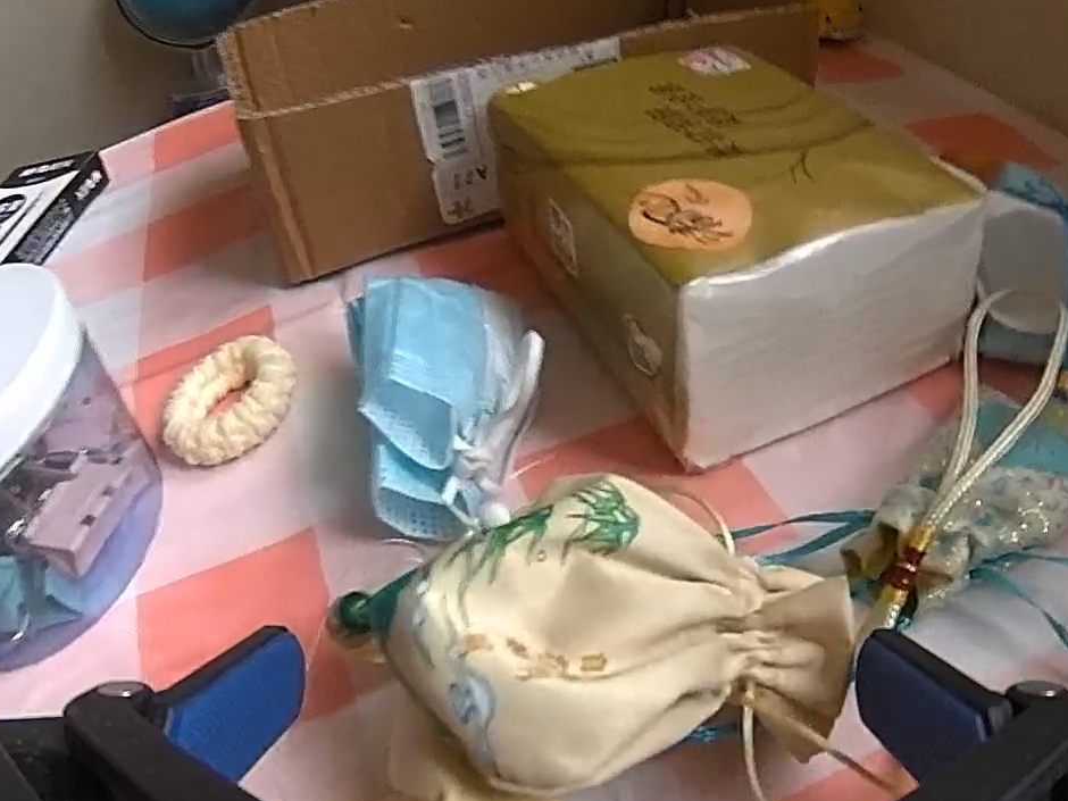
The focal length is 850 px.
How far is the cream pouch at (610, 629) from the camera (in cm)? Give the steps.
True span ≈ 8.0 cm
Endpoints: (393, 670), (846, 586)
Apparent span = √((846 - 393)² + (670 - 586)²) = 461 px
Depth = focal length · true span / apparent span = 850 · 8.0 / 461 = 14.8 cm
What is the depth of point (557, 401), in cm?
24.3
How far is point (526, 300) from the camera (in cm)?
27.7
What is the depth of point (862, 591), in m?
0.181
